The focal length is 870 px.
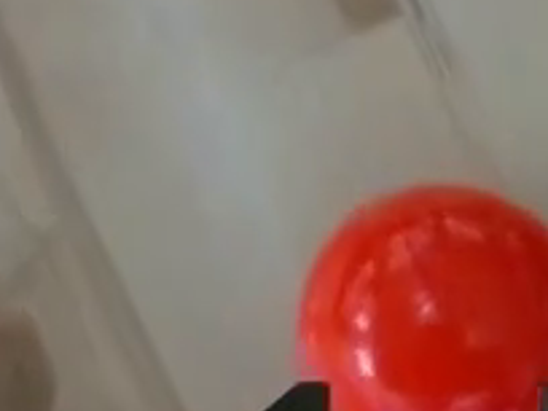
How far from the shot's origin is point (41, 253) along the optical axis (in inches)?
7.38

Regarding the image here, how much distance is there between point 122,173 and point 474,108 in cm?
7.5

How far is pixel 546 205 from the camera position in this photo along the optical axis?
179 mm

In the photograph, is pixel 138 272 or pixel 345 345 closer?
pixel 345 345

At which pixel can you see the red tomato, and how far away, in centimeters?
[444,323], 13.6 centimeters

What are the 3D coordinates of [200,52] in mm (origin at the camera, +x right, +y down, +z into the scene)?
(-15, -32, 190)

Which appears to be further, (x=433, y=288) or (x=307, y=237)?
(x=307, y=237)

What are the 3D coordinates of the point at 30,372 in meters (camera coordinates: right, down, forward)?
(-0.050, 0.035, 0.184)

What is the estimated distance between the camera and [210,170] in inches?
7.35

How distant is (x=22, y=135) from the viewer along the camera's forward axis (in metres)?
0.191

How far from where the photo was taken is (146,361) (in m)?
0.183

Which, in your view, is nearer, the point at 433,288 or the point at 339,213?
the point at 433,288

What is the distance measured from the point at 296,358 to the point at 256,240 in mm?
26

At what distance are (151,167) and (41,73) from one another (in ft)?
0.101

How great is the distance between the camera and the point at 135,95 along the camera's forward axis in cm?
19.0

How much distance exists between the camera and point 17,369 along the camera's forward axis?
0.185 m

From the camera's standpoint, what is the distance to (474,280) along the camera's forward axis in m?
0.137

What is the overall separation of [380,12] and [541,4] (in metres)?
0.035
